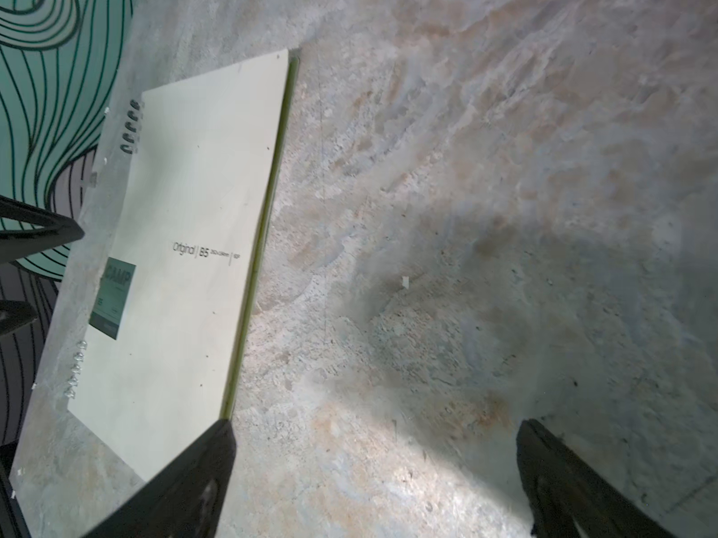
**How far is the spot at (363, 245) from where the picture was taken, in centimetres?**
14.8cm

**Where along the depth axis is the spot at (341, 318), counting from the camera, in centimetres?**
15.0cm

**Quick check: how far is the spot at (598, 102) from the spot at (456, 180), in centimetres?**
5.4cm

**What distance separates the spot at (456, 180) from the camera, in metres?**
0.129m

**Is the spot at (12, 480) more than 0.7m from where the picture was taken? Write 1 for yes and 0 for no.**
0

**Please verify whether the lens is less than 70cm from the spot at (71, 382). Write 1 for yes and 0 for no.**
1

